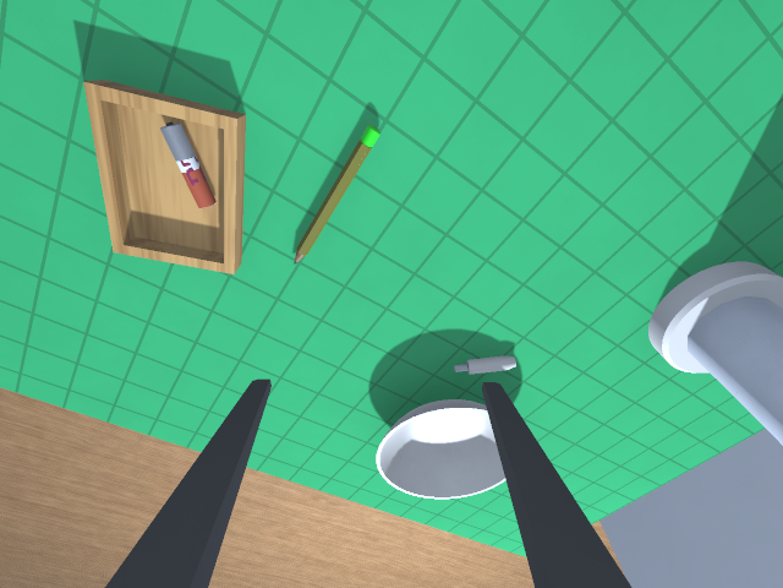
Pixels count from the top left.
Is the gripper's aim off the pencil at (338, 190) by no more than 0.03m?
no

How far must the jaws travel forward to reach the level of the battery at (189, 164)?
0.091m

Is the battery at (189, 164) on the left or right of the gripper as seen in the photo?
left

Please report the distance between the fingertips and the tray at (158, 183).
0.173m

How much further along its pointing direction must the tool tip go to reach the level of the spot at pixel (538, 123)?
0.106m

